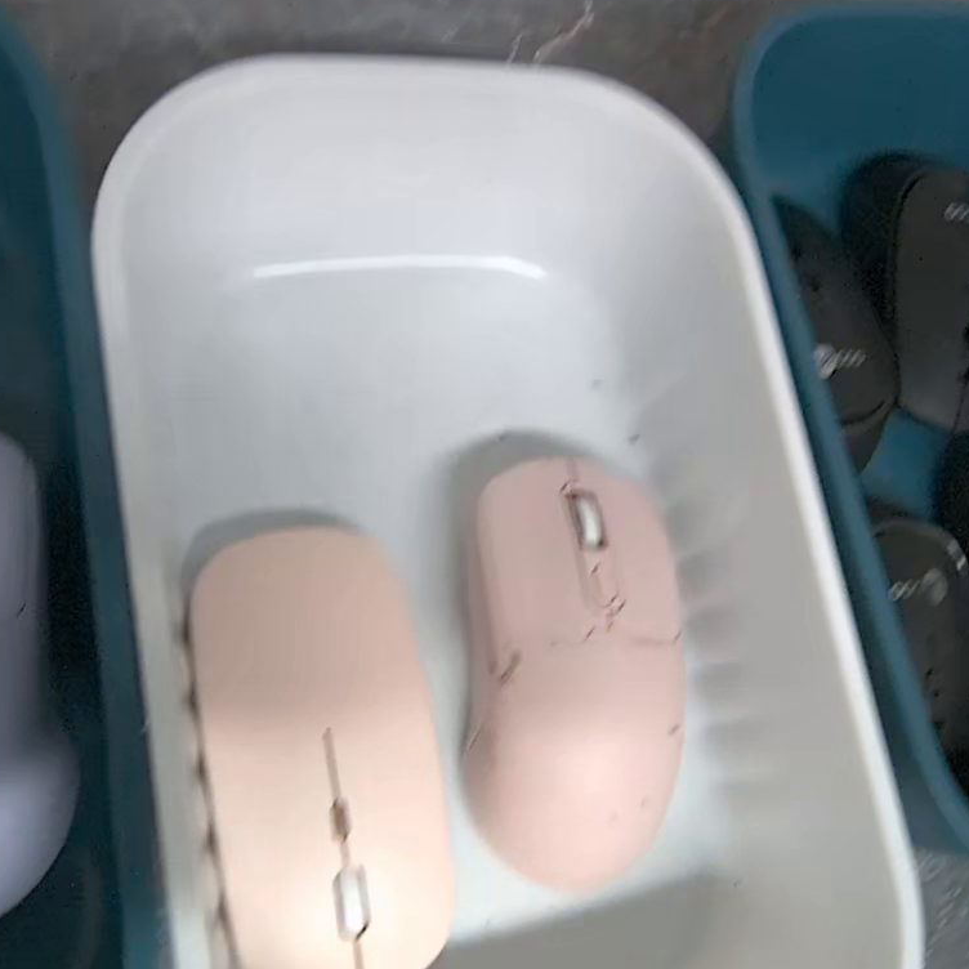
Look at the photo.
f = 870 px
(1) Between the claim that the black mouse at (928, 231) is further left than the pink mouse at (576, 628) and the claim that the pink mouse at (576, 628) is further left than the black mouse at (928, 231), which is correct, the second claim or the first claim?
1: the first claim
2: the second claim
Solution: 2: the second claim
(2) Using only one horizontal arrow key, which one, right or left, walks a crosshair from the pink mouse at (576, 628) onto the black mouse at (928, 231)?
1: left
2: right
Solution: 2: right
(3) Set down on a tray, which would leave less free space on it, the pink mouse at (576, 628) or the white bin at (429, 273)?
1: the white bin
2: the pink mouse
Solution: 1: the white bin
